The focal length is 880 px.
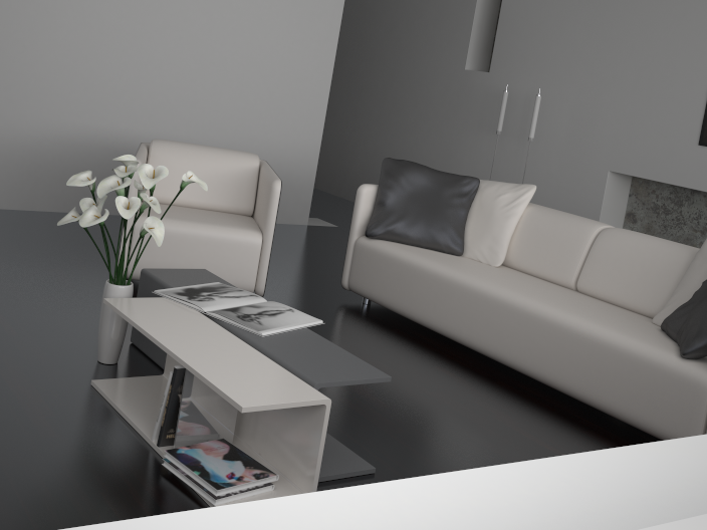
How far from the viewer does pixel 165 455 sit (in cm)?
269

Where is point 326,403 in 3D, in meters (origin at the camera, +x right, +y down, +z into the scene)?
(-0.08, 0.38, 2.58)

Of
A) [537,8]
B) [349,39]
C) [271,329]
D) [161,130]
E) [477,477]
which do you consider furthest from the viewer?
[349,39]

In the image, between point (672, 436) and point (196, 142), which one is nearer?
point (672, 436)

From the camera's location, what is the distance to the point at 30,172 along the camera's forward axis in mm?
5821

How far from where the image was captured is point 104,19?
5.81m

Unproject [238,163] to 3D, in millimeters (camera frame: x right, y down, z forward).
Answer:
(-657, -579, 5002)

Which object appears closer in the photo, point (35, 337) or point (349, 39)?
point (35, 337)

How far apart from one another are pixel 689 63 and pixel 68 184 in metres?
4.53

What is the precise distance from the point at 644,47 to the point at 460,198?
238 centimetres

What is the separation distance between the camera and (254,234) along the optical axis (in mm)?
4485

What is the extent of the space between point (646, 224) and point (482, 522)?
6.27 m

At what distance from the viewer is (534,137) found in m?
7.15

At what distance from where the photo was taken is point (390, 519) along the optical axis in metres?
0.74

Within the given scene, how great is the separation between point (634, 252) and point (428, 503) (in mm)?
3766

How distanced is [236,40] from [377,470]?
4.28m

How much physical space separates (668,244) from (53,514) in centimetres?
303

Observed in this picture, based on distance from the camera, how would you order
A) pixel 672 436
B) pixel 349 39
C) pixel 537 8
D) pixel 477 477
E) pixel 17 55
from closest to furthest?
pixel 477 477, pixel 672 436, pixel 17 55, pixel 537 8, pixel 349 39

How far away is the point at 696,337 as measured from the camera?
11.4 ft

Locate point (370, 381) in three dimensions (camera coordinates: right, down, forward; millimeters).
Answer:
(49, 354, 2813)

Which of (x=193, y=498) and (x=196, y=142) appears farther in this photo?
(x=196, y=142)

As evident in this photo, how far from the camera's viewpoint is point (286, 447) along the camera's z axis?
2.73 metres

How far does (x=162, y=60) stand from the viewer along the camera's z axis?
6.13 m
